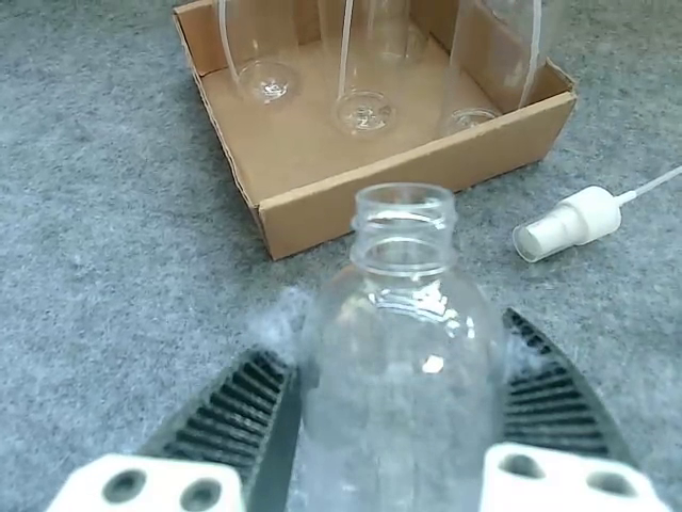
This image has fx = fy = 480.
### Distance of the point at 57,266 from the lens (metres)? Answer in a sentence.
The point at 57,266 has a depth from the camera of 0.227 m.

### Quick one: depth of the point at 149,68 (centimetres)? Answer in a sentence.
The estimated depth of the point at 149,68 from the camera is 30.3 cm.

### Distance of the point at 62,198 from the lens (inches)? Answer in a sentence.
The camera sees the point at 62,198 at a depth of 9.8 in.

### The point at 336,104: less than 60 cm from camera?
yes

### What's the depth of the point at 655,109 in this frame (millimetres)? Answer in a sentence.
The distance between the lens and the point at 655,109 is 265 mm.

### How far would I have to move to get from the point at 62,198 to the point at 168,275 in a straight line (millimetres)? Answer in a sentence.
The point at 62,198 and the point at 168,275 are 80 mm apart.

